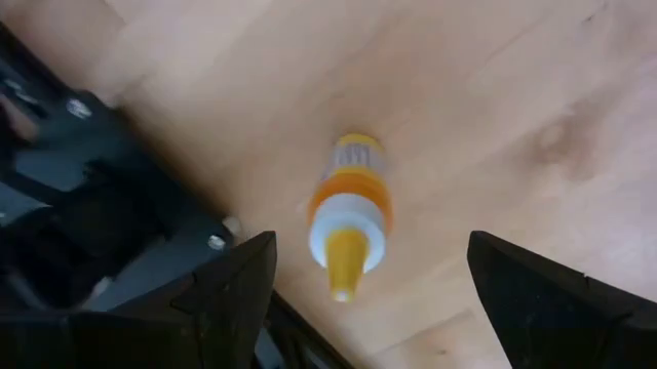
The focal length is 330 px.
**Looking down the gripper's axis, how far ahead of the tips is the standing orange-topped food coloring bottle? Report lengths in cm.**
0.7 centimeters.

**how much left or right till im lined up with the standing orange-topped food coloring bottle
Report lengths in cm.**
0.4 centimeters left.

